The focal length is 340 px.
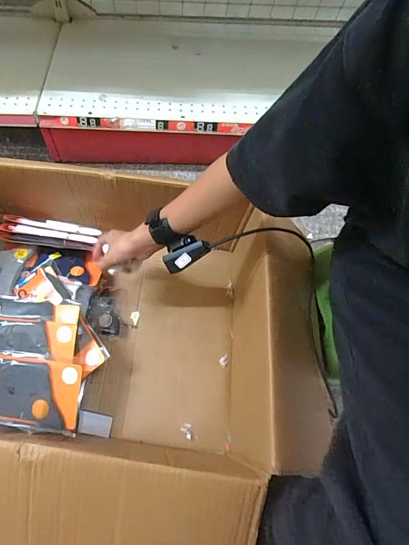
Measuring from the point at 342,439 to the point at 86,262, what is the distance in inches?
21.03

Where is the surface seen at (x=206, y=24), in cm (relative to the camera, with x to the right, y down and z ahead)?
(0.7, -65.6, 83.8)

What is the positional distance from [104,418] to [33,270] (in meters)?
0.309

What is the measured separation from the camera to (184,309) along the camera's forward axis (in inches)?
29.89

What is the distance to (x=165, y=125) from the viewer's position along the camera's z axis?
73.1 cm

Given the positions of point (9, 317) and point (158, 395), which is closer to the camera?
point (9, 317)

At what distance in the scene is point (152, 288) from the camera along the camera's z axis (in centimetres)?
76.2

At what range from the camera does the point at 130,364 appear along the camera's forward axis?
0.709 m

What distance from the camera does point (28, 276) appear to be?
655 millimetres

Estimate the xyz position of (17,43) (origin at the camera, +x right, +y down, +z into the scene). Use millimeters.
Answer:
(-520, -638, 829)

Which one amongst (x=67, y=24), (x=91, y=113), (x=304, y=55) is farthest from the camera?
(x=304, y=55)

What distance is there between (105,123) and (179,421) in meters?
0.621

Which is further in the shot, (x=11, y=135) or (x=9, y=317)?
(x=11, y=135)

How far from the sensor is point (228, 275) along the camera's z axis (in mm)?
797

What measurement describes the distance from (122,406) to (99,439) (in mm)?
65

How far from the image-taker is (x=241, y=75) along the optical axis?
0.912 meters

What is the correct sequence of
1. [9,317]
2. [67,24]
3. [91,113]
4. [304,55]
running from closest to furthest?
[9,317], [91,113], [67,24], [304,55]

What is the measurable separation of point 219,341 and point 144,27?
82.2 centimetres

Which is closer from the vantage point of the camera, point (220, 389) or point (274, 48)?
point (220, 389)

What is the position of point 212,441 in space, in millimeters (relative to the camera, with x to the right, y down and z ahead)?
(9, 299, 675)

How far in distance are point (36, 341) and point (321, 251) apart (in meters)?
0.544

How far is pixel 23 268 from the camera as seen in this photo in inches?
26.38

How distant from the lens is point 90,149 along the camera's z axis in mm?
801
